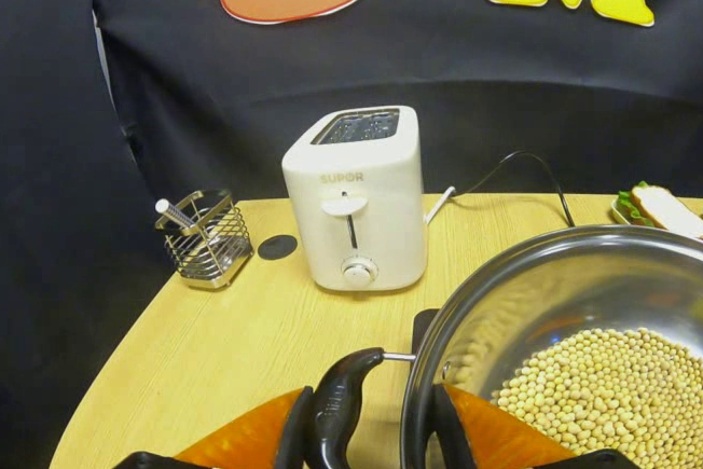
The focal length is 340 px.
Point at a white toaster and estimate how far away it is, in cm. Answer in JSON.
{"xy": [350, 163], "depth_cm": 25.1}
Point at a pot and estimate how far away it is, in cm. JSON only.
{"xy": [605, 276], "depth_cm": 20.3}
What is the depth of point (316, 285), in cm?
35.5
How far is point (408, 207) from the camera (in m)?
0.284
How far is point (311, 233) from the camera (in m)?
0.297
